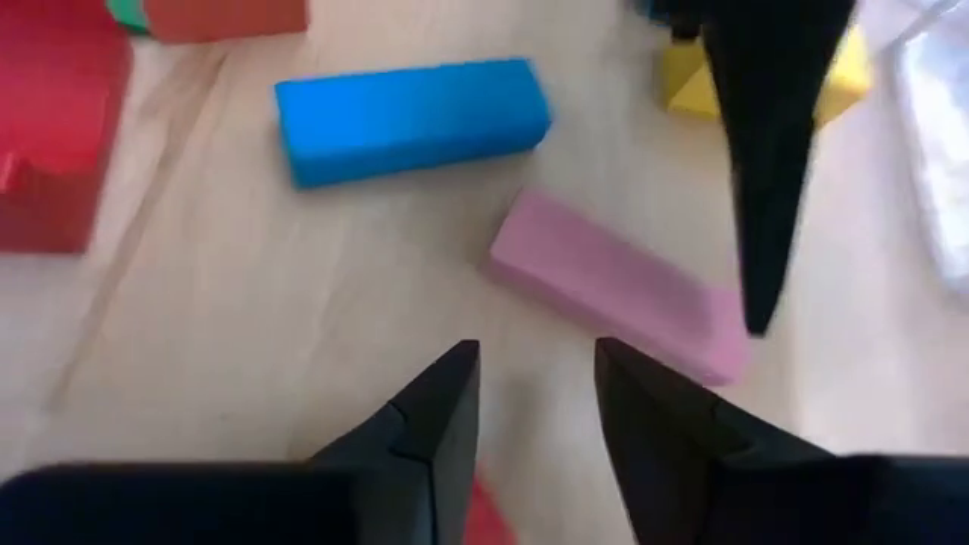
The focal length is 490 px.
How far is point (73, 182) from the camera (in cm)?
10.8
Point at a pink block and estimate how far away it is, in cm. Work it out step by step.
Location: (610, 285)
Edges: (503, 226), (746, 351)
Size in the image = √((746 - 503)² + (351 - 226)²) = 273 px
Actual size ≈ 7.9 cm
Distance = focal length × actual size / size in the image = 490 × 7.9 / 273 = 14.2 cm
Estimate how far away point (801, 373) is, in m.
0.153
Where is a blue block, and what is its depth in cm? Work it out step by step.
Location: (418, 118)
Edges: (282, 137), (542, 94)
Size in the image = √((542 - 282)² + (137 - 94)²) = 264 px
Actual size ≈ 7.4 cm
Distance = focal length × actual size / size in the image = 490 × 7.4 / 264 = 13.7 cm
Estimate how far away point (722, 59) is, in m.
0.086
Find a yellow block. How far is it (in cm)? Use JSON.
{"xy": [685, 70], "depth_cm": 16.8}
